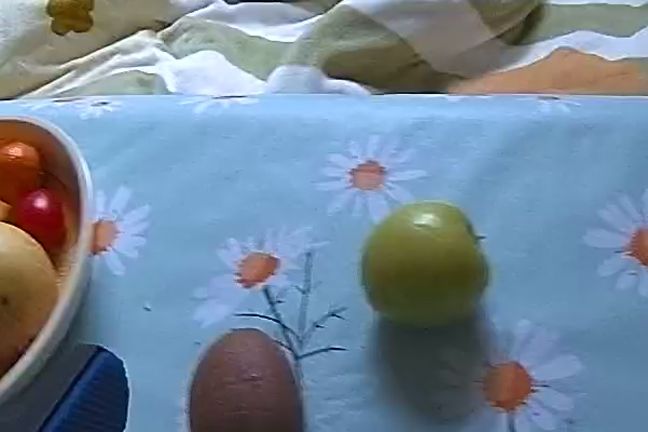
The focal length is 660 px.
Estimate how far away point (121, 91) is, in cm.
61.9
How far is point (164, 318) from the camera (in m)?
0.31
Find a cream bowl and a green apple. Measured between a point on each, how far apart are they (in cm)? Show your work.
Cream bowl: at (69, 284), depth ≈ 28.4 cm
Green apple: at (425, 265), depth ≈ 26.5 cm
Offset across the image ≈ 16.7 cm
Depth offset = 28.4 − 26.5 = 1.9 cm
Total distance = √(offset across the image² + depth offset²) = √(16.7² + 1.9²) = 16.8 cm
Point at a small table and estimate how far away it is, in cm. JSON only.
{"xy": [614, 144], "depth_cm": 34.6}
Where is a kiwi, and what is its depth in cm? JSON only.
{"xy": [247, 403], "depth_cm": 24.5}
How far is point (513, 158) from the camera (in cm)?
34.7
